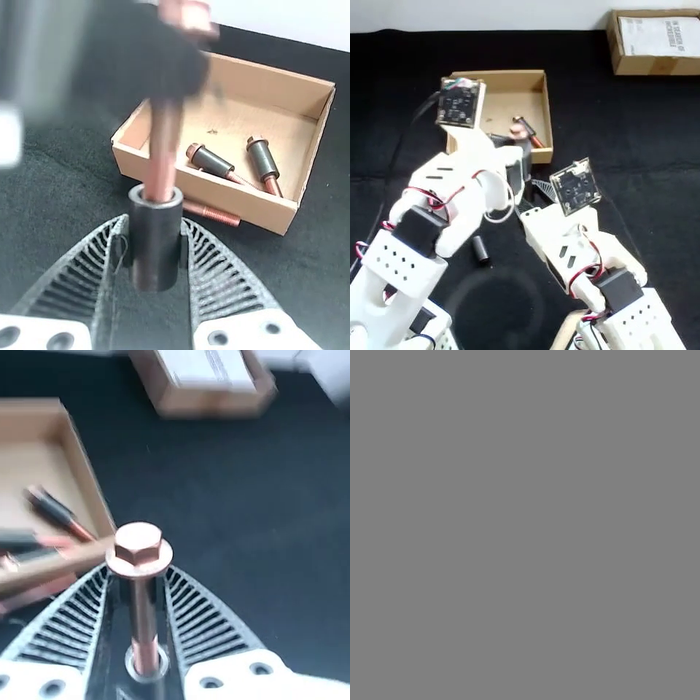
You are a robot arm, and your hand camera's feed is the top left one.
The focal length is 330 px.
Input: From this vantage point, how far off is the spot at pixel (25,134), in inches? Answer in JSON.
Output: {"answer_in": 13.4}
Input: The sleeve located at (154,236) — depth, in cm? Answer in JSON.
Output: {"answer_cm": 12.0}
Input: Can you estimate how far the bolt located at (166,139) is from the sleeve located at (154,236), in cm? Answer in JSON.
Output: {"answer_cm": 3.5}
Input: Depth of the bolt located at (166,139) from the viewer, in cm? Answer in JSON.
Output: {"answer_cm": 11.4}
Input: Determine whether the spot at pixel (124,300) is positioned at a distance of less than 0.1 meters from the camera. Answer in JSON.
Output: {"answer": false}
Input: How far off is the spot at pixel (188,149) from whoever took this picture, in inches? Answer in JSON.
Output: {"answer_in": 11.9}
